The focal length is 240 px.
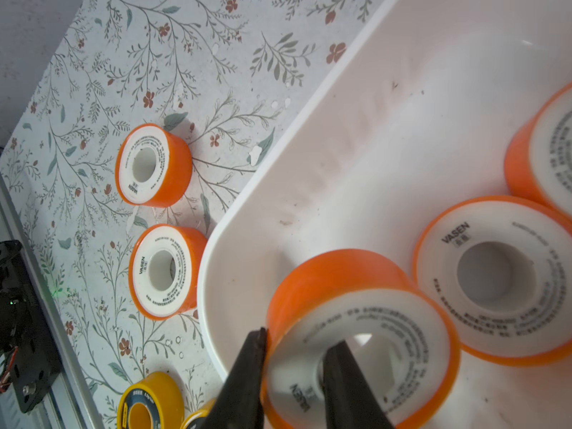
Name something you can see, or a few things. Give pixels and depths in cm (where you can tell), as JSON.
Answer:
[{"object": "storage box", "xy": [325, 167], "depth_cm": 15.8}, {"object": "orange roll", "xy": [344, 283]}]

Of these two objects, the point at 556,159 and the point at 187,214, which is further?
the point at 187,214

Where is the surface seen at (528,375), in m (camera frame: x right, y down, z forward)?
(0.126, 0.078, 0.122)

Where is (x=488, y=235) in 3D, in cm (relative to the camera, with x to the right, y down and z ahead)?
(9.9, 0.9, 11.3)

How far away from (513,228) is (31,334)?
1.470ft

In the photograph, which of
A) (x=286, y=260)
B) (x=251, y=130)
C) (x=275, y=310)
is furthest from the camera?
(x=251, y=130)

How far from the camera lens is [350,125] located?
14.8 cm

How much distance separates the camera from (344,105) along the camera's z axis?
0.427ft

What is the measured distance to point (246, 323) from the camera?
0.150m

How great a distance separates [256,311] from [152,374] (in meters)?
0.139

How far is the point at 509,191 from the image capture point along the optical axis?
12.9 cm

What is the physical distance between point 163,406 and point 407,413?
0.635ft

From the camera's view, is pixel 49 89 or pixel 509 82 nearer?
pixel 509 82

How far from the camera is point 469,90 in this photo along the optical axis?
0.465ft

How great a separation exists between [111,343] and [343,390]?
27.7cm

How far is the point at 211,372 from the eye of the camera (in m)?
0.202

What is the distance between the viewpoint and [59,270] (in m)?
0.301

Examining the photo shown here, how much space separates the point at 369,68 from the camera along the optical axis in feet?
0.409
